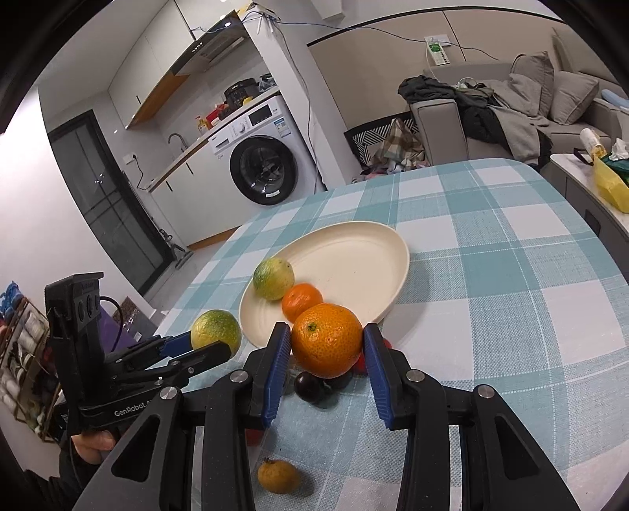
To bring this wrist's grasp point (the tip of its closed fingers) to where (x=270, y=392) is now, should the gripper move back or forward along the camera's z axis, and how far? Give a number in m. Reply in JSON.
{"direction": "back", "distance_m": 0.056}

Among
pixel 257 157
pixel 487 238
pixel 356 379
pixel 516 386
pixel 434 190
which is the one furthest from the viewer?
pixel 257 157

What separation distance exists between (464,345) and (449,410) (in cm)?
12.4

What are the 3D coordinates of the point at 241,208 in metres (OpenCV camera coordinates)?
(-0.714, -0.539, 1.914)

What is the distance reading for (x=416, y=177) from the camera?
0.455m

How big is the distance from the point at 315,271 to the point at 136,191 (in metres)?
2.834

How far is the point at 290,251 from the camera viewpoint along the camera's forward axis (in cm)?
35.5

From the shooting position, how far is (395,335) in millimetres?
203

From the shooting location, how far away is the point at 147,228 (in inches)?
86.31

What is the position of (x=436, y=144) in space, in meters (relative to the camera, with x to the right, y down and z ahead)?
(0.562, -0.642, 1.005)

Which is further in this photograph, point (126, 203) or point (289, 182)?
point (126, 203)

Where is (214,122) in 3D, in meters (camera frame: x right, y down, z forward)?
(-0.956, -1.275, 1.615)

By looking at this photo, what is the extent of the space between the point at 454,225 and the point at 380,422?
0.256 metres

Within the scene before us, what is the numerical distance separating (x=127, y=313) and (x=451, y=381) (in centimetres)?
186.1

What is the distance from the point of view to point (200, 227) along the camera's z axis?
2263 millimetres

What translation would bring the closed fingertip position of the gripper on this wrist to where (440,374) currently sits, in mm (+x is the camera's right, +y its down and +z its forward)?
(86, 41, 27)

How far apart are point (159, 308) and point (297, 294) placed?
2.250 meters

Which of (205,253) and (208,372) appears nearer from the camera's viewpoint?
(208,372)

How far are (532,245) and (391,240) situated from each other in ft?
0.587

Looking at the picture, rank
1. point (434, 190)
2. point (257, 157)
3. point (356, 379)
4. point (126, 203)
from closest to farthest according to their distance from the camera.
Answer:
point (356, 379)
point (434, 190)
point (257, 157)
point (126, 203)

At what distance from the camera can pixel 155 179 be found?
212.1 centimetres

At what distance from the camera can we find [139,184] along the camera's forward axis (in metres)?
1.994

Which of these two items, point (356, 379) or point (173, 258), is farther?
point (173, 258)

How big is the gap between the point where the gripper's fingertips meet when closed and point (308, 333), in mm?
17

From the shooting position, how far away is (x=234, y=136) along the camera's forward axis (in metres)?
1.433

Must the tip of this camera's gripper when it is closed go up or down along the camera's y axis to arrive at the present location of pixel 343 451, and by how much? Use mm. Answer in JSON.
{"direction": "down", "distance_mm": 93}

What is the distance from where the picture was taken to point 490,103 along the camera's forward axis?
2.647 ft
